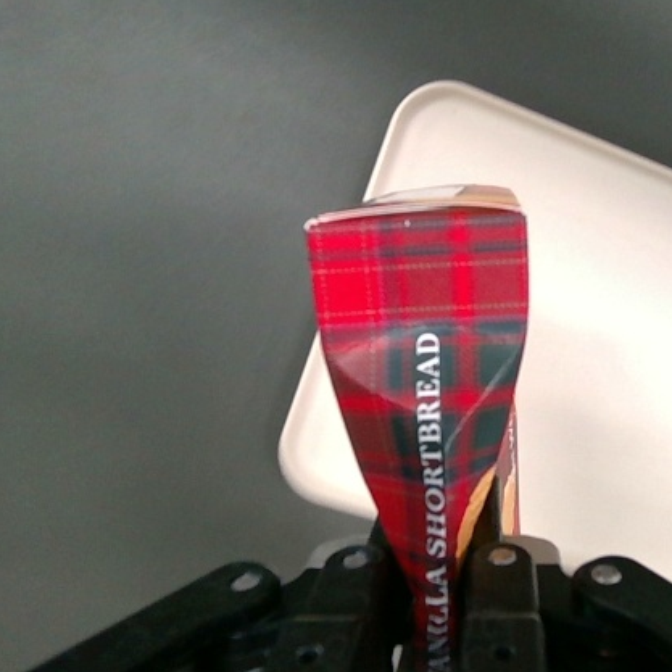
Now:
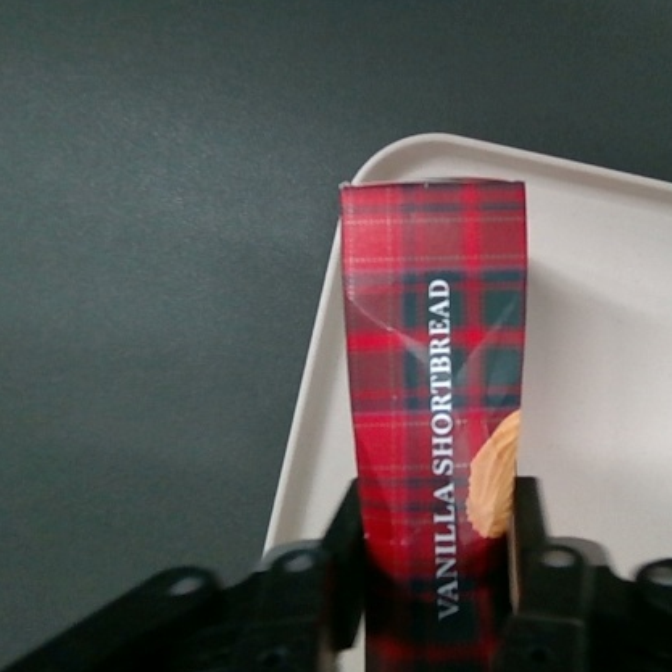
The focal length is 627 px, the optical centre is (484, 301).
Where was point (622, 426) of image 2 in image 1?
[536, 277]
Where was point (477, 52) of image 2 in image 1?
[483, 31]
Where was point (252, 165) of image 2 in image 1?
[330, 81]
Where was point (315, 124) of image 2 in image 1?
[374, 61]
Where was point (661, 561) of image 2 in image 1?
on the gripper
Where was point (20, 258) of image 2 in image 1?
[174, 118]
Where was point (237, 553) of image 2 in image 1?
[298, 320]
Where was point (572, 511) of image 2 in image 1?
hidden
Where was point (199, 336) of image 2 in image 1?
[286, 185]
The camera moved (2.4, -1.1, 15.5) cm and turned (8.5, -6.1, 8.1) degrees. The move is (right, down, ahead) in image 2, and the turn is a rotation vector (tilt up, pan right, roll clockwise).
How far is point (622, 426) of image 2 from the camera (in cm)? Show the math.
Same point in image 1: (536, 277)
Lens distortion: small
Without the rotation = (536, 277) rotated by (-8.5, 6.1, -8.1) degrees = (607, 358)
Parallax in y = 358 - 426 = -68 px
Pixels from centre = 358 - 301 = 57 px
Depth = (focal length * move down - pixels from centre * move ahead) / parallax = (627 * (-1.1) - 57 * 15.5) / (-68) = (-689.7 - 883.5) / (-68) = -1573.2 / (-68) = 23.1 cm
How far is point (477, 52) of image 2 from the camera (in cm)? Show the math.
Same point in image 1: (483, 31)
Lens distortion: small
Without the rotation = (483, 31) rotated by (-8.5, 6.1, -8.1) degrees = (518, 133)
Parallax in y = 133 - 52 = 81 px
Pixels from centre = 133 - 301 = -168 px
Depth = (focal length * move down - pixels from centre * move ahead) / parallax = (627 * (-1.1) - (-168) * 15.5) / 81 = (-689.7 - (-2604)) / 81 = 1914.3 / 81 = 23.6 cm
